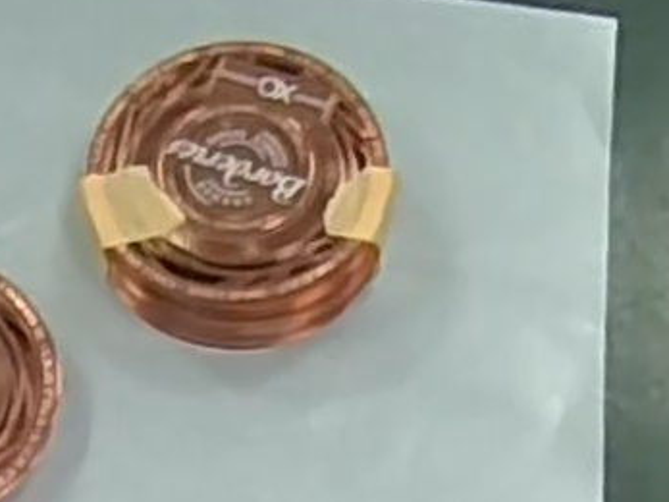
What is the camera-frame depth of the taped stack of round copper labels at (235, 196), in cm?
29.4
